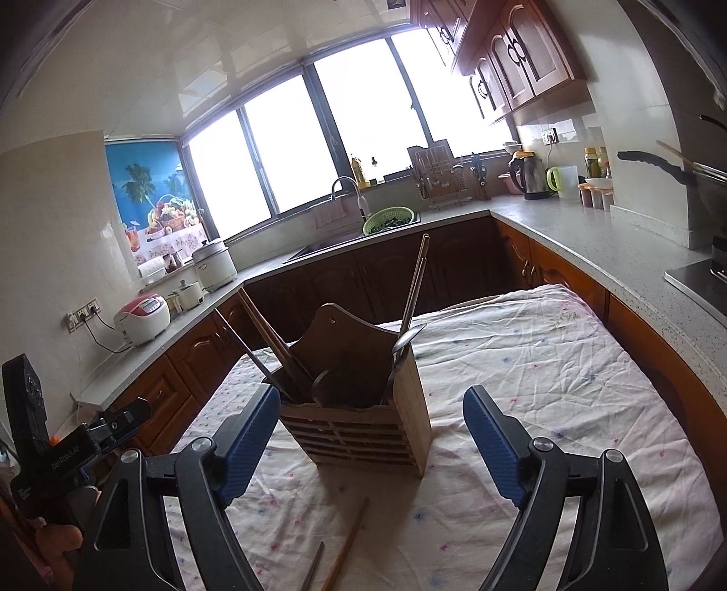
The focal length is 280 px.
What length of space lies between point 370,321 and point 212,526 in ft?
4.96

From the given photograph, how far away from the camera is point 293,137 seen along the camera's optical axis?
5.993 feet

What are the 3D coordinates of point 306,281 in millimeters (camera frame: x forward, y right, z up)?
(1497, -343, 166)

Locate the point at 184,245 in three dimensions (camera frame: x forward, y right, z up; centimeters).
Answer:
(188.4, -151.1, 54.7)

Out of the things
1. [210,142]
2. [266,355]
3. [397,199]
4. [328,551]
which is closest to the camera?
[328,551]

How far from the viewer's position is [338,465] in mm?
304

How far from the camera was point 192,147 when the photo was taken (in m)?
1.90

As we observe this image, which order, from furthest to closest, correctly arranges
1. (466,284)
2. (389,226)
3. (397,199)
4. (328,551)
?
(397,199), (389,226), (466,284), (328,551)

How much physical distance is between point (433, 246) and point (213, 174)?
81.32 inches

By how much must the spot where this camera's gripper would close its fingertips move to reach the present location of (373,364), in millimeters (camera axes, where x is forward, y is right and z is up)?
(145, 3, -16)

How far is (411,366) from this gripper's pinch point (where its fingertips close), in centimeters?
13.2

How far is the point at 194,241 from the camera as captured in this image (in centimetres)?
200.8

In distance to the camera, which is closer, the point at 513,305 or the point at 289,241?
the point at 513,305

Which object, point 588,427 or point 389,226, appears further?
point 389,226

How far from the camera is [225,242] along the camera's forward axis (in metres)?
2.17

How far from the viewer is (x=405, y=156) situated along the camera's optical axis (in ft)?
5.83

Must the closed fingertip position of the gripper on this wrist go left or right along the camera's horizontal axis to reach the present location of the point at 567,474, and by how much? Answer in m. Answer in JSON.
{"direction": "right", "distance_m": 0.055}

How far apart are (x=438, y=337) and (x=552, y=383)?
226 millimetres

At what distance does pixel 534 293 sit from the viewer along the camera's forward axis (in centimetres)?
48.9

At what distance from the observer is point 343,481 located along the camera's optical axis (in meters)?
0.28

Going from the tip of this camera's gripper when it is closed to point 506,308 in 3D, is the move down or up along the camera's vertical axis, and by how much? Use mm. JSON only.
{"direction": "up", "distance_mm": 43}

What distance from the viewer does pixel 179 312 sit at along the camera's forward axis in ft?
4.38

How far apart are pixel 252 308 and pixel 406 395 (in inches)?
7.69

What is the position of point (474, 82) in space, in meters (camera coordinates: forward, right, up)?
(1.203, 0.651, 1.416)

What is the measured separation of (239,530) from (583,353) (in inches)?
20.06

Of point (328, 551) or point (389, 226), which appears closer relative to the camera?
point (328, 551)

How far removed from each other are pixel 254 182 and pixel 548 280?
7.263 ft
